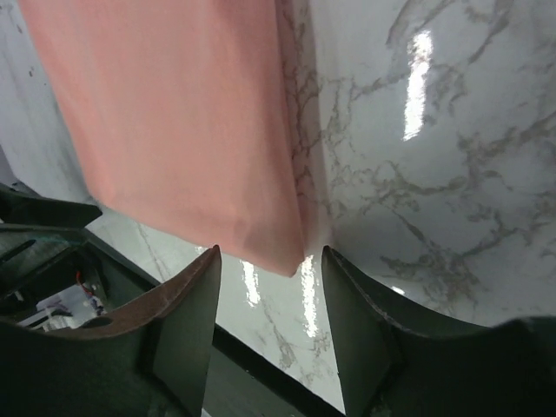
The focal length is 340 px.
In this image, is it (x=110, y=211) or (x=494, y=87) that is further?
(x=110, y=211)

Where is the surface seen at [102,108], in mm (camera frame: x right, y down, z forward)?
(-116, -67, 225)

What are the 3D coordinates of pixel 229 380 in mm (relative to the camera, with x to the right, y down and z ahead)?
(-39, 142, 281)

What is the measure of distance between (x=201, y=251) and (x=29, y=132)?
35.5cm

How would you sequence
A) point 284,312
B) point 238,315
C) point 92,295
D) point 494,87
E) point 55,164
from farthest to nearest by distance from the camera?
point 92,295 > point 55,164 > point 238,315 > point 284,312 > point 494,87

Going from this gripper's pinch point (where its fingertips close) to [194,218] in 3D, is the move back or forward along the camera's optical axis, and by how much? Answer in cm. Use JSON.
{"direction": "forward", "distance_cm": 4.9}

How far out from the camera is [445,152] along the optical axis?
10.2 centimetres

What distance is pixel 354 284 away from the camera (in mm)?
101

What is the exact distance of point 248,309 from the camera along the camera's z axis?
0.219m

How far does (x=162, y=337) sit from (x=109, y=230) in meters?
0.323

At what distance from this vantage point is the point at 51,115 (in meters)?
0.346

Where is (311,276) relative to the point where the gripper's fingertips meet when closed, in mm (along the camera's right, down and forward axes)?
(19, 12, 17)

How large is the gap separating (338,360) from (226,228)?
88 mm

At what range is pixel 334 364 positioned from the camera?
0.587 feet

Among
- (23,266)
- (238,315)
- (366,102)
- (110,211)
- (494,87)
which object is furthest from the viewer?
(110,211)

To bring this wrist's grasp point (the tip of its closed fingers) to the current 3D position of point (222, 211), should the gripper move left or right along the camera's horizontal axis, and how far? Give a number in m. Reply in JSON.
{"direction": "left", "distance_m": 0.026}

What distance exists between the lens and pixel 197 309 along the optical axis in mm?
100

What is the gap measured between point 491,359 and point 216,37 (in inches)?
5.21

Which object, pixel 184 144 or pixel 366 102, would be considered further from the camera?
pixel 184 144

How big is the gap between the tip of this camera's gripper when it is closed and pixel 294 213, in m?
0.021

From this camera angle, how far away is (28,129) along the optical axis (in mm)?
429

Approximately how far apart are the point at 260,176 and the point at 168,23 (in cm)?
7.9

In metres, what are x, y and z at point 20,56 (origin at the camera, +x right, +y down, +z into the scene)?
(-0.260, -0.155, 0.341)

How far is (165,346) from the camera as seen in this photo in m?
0.072

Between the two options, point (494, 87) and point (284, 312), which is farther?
point (284, 312)

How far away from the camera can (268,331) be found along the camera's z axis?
213mm

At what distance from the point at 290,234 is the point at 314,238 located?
0.012 metres
